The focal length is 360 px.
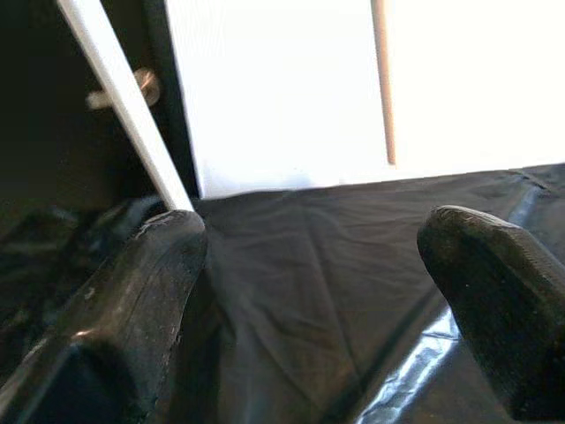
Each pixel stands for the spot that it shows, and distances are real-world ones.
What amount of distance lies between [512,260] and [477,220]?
15mm

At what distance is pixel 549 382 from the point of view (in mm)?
60

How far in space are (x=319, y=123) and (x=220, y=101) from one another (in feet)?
0.617

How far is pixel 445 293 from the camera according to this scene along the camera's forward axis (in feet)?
0.298

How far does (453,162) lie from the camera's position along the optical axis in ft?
2.436

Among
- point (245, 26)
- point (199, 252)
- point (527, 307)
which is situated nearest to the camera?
point (527, 307)

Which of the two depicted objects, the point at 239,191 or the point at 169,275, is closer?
the point at 169,275

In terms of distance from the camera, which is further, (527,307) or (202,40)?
(202,40)

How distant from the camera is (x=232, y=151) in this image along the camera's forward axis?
69.5cm

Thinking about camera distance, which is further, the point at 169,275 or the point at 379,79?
the point at 379,79

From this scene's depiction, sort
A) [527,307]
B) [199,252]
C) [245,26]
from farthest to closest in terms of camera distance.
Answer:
[245,26] > [199,252] > [527,307]

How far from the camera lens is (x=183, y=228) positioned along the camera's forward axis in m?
0.086

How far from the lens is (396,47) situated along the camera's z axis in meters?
0.653

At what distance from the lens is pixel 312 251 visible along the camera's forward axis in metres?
0.523

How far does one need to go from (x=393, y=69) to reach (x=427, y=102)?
0.316ft

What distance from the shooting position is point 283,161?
0.708 m

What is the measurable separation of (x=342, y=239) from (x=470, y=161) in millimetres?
379

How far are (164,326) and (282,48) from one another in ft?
2.105

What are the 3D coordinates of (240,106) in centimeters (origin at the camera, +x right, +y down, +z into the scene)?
(-8.5, -19.3, 66.7)

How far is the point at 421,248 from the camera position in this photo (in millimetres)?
101

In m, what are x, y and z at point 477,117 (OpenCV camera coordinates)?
(0.379, -0.186, 0.718)

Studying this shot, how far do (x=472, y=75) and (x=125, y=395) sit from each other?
0.790 metres

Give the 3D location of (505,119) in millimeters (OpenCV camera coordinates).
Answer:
(442, -185, 728)
